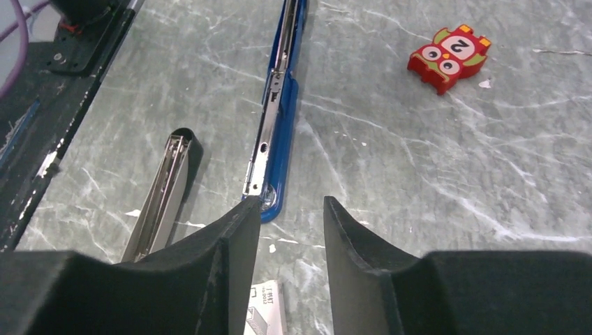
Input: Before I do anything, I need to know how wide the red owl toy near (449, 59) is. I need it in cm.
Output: 6.7 cm, roughly.
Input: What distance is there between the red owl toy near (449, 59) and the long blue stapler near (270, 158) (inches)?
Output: ~7.8 in
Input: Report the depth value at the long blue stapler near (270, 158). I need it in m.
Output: Depth: 0.272 m.
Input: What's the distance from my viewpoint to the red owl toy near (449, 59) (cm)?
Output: Estimated at 29.3 cm.
